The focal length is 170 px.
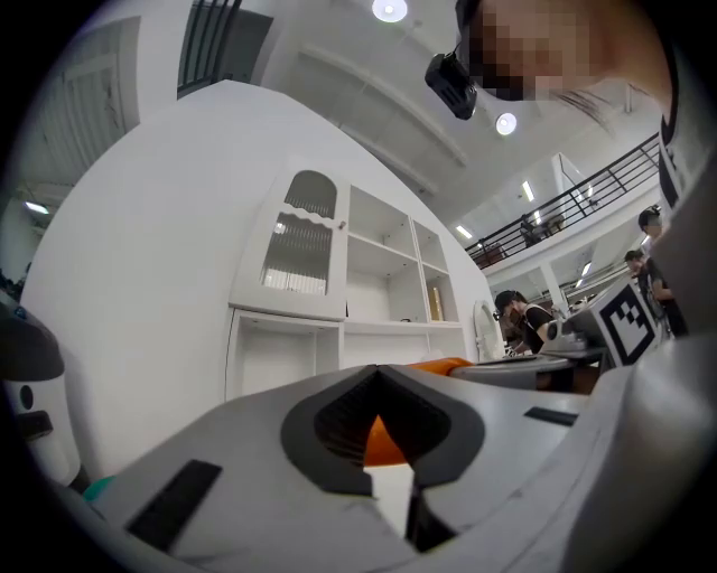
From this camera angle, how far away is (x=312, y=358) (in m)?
0.589

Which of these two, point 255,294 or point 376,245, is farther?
point 376,245

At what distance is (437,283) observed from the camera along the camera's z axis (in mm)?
1043

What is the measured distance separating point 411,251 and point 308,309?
671 mm

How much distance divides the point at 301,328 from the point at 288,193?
48.2cm

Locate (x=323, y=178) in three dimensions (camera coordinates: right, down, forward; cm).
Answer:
(-18.5, -48.4, 68.7)

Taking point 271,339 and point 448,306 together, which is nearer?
point 271,339

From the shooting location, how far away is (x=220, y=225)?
1.834ft

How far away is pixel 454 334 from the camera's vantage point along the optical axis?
0.925 m

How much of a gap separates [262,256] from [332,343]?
12.46 inches

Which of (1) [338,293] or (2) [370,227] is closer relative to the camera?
(1) [338,293]

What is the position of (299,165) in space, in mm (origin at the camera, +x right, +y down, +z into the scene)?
(-288, -537, 641)

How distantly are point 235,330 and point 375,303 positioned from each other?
0.678m

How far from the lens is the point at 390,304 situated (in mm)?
927

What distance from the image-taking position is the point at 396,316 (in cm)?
88.3

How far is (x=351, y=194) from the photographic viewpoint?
0.802 metres

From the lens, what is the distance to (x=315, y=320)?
17.44 inches

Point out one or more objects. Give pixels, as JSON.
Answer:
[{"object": "pack", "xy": [383, 444]}]
